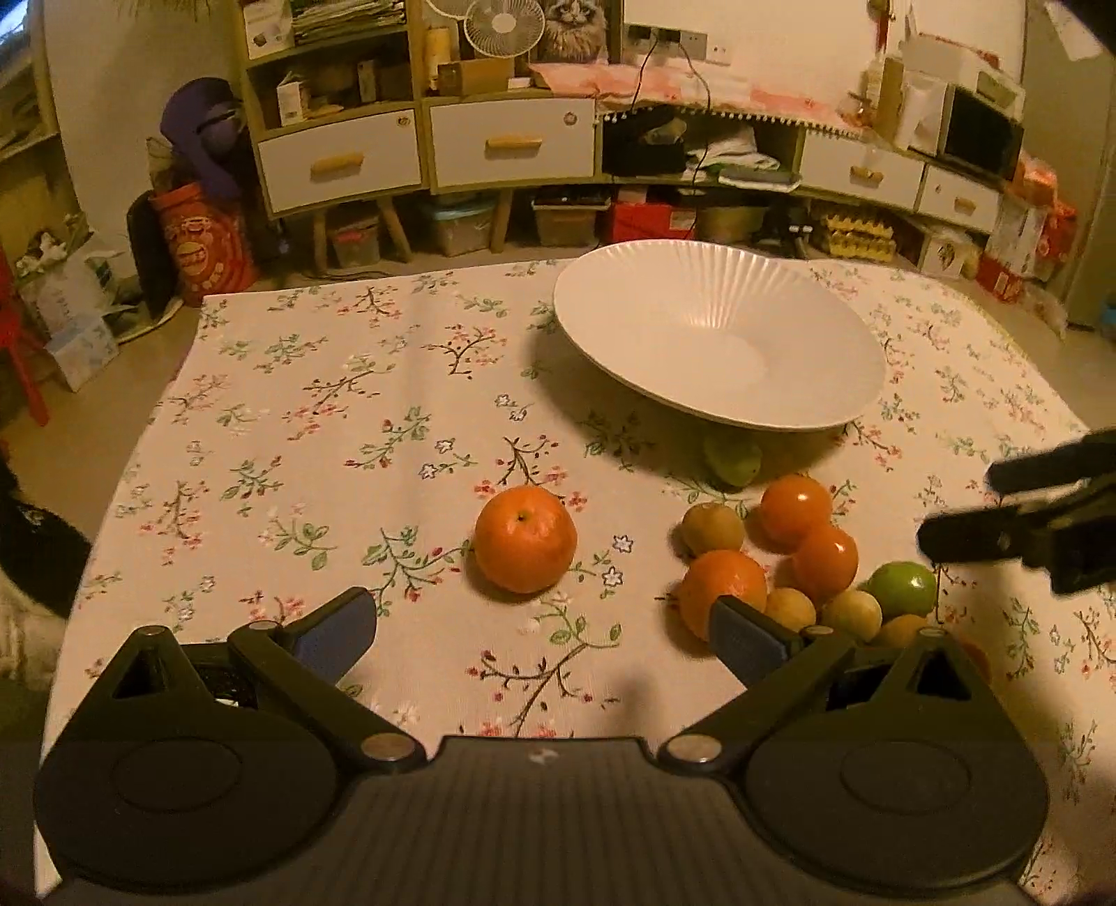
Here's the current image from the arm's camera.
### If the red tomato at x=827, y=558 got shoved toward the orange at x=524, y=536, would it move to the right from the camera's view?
no

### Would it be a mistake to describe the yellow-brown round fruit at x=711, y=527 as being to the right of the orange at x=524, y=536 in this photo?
no

